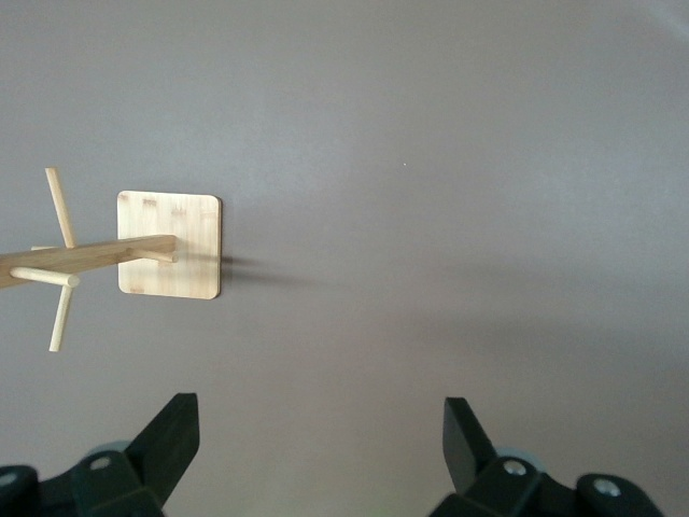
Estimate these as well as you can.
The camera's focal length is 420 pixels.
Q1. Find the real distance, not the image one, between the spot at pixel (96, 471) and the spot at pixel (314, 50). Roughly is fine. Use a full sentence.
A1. The distance from the spot at pixel (96, 471) to the spot at pixel (314, 50) is 61 centimeters.

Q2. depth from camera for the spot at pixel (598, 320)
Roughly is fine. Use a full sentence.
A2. The spot at pixel (598, 320) lies at roughly 63 centimeters from the camera.

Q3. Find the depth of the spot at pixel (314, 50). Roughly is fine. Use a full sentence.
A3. Measured from the camera, the spot at pixel (314, 50) is 60 centimeters away.

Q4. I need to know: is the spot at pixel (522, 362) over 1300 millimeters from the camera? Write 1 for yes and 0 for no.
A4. 0

